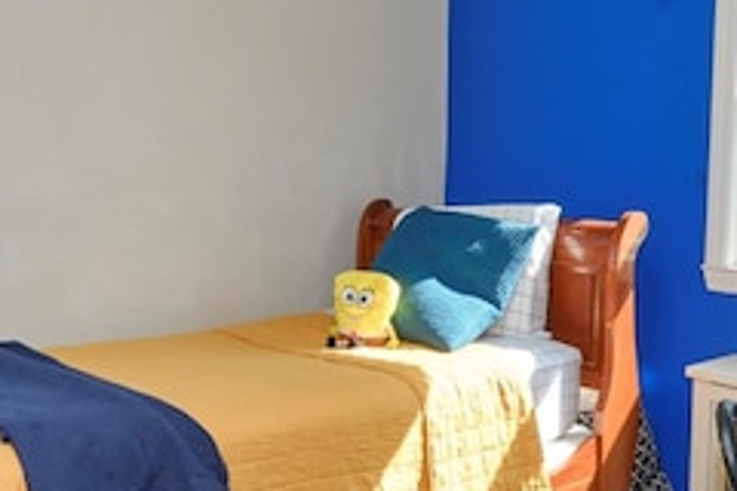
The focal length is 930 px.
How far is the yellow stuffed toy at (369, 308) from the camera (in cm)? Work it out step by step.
Edges: (365, 269), (365, 347)
Physical span ≈ 24.6 cm
Apparent span = 347 - 269 = 78 px
Depth = focal length · physical span / apparent span = 930 · 24.6 / 78 = 293.3 cm
